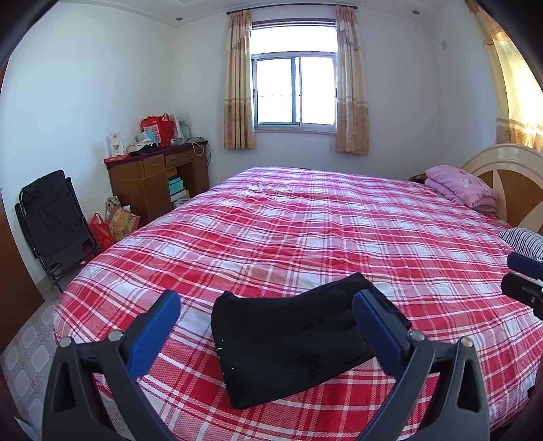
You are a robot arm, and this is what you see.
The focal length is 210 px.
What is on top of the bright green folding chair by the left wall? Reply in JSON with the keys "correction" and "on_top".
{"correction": "The folding chair by the left wall is black, not bright green.", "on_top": null}

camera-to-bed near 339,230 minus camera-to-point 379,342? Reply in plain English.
With point 379,342 set to zero depth, the bed near 339,230 sits at 51 cm.

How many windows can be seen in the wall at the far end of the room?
One window

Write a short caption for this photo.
Dark garment laid out on a plaid bed

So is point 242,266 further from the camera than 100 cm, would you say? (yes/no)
No

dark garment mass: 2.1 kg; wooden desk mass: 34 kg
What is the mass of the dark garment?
2.1 kg

